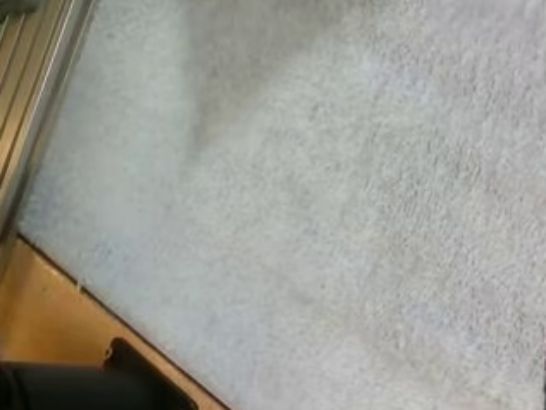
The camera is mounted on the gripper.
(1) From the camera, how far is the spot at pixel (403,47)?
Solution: 46.6 centimetres
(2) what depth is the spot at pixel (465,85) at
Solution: 44.1 centimetres
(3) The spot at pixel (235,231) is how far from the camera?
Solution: 52.2 centimetres
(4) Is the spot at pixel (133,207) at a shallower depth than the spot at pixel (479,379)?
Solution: No
